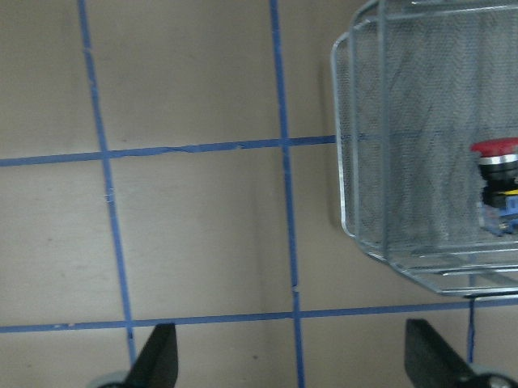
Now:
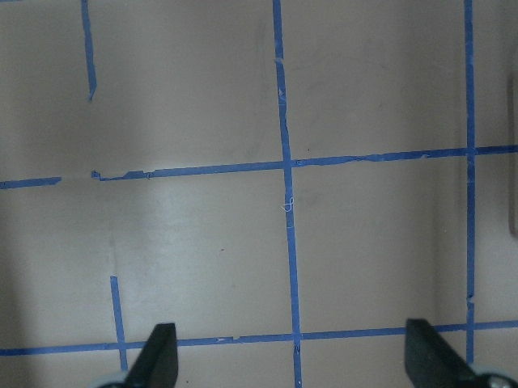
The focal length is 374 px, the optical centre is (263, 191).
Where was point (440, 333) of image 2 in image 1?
[267, 320]
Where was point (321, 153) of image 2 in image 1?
[137, 145]
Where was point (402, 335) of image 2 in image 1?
[234, 323]
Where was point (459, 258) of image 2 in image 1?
[281, 247]
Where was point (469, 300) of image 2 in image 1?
[293, 288]
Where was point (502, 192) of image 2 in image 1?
[319, 182]
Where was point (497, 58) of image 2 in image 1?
[307, 46]
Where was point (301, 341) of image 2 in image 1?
[134, 328]
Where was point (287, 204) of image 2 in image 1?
[109, 195]
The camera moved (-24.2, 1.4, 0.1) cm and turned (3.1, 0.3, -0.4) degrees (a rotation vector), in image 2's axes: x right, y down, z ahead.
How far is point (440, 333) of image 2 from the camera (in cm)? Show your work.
Match in image 1: (267, 320)
Lens distortion: small
Without the rotation = (267, 320) rotated by (-3.1, -0.3, 0.4) degrees = (264, 343)
Parallax in x = 264 - 440 = -176 px
Pixels from centre = 264 - 263 = 1 px
Depth = (focal length * move right - pixels from centre * move ahead) / parallax = (374 * (-24.2) - 1 * 0.1) / (-176) = (-9050.8 - 0.1) / (-176) = -9050.9 / (-176) = 51.4 cm
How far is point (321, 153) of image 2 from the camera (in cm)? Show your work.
Match in image 1: (137, 145)
Lens distortion: small
Without the rotation = (137, 145) rotated by (-3.1, -0.3, 0.4) degrees = (136, 164)
Parallax in x = 136 - 321 = -185 px
Pixels from centre = 136 - 263 = -127 px
Depth = (focal length * move right - pixels from centre * move ahead) / parallax = (374 * (-24.2) - (-127) * 0.1) / (-185) = (-9050.8 - (-12.7)) / (-185) = -9038.1 / (-185) = 48.9 cm
